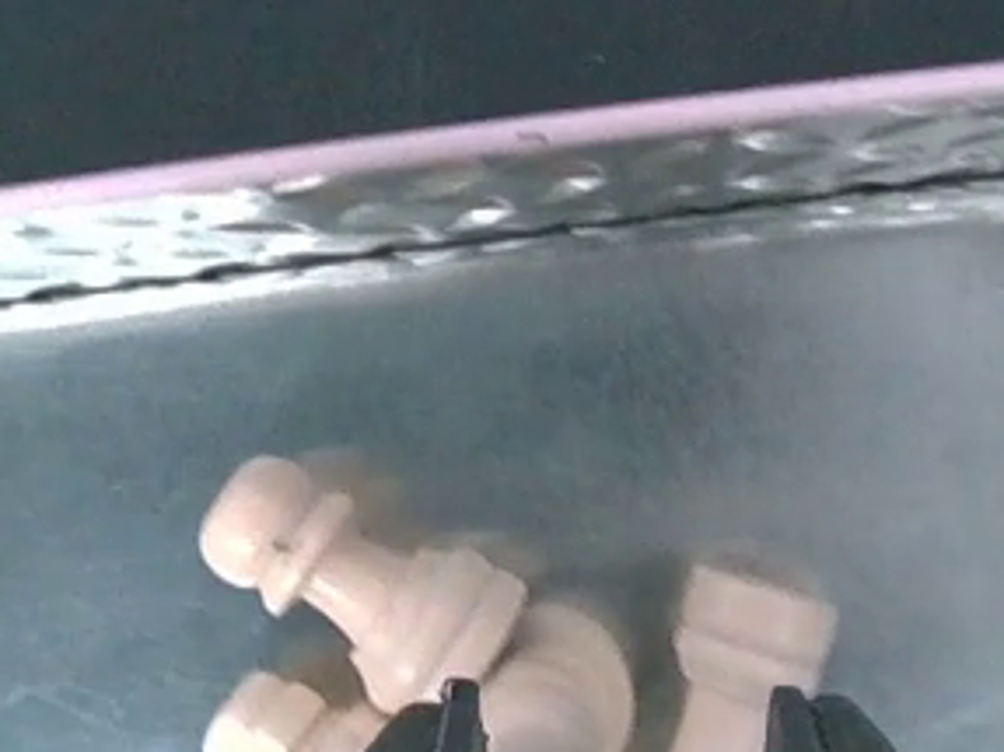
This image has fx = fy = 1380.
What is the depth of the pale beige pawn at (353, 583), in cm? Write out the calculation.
Actual size ≈ 2.8 cm
Endpoints: (218, 497), (489, 670)
Size in pixels = √((489 - 218)² + (670 - 497)²) = 322 px
Distance = focal length × actual size / size in pixels = 1380 × 2.8 / 322 = 12.0 cm
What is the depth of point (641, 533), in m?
0.13
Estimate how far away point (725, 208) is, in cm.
13.2
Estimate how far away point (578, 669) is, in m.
0.12
